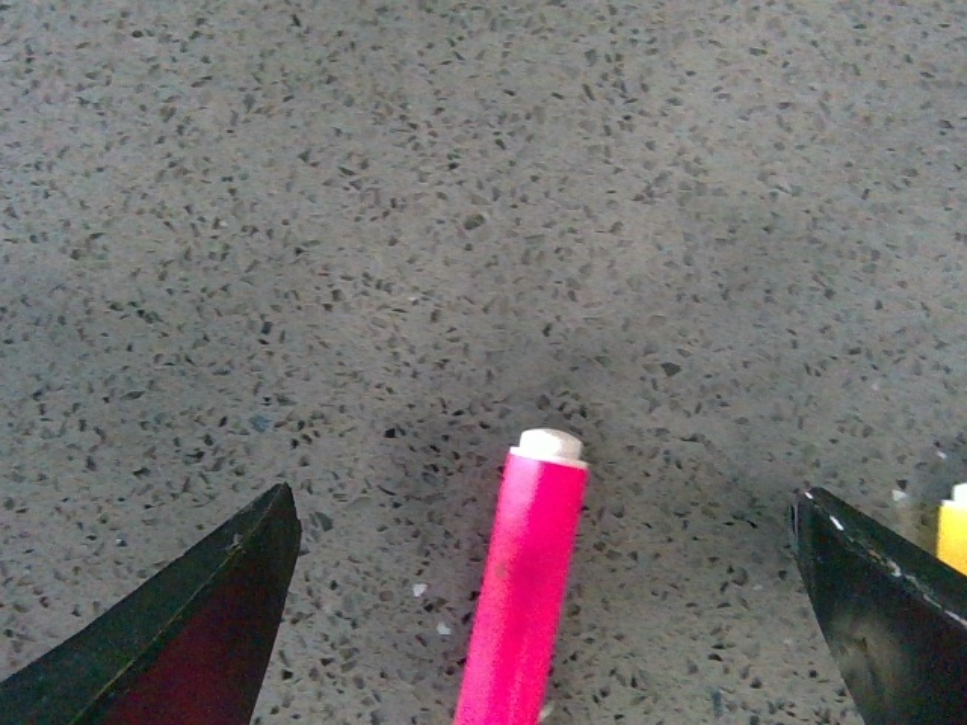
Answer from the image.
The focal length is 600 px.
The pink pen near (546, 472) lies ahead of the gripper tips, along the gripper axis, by 1.1 cm.
